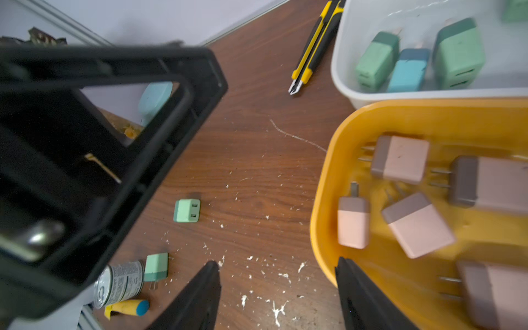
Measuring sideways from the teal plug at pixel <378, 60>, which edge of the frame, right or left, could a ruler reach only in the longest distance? left
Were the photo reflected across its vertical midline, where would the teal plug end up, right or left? left
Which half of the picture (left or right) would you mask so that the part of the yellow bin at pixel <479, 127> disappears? right
